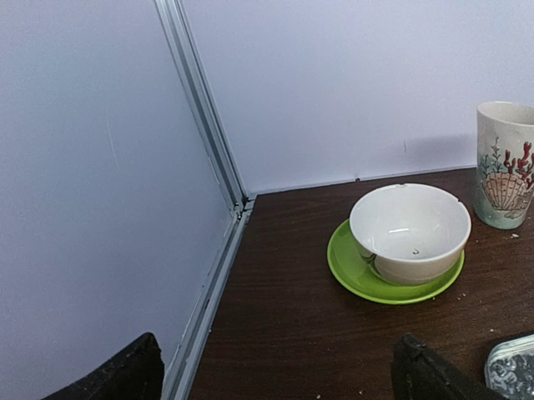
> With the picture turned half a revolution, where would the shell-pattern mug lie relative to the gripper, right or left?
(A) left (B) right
A
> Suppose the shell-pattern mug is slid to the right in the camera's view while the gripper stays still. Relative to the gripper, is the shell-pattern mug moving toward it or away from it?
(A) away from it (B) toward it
A
